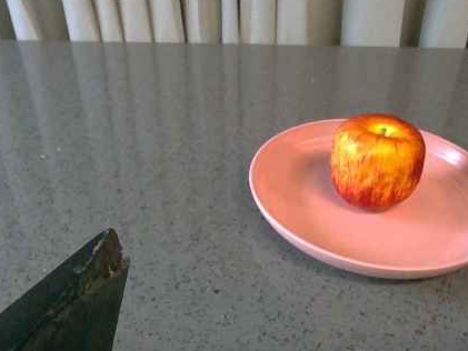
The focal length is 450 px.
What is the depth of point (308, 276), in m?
0.290
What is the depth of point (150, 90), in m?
0.555
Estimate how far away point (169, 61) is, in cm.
64.0
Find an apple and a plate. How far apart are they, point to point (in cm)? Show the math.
Apple: pixel (377, 158), depth ≈ 30.7 cm
Plate: pixel (444, 227), depth ≈ 32.7 cm
Gap in the image plane ≈ 7.6 cm
Depth gap = 32.7 − 30.7 = 2.0 cm
Total distance = √(gap in the image plane² + depth gap²) = √(7.6² + 2.0²) = 7.9 cm
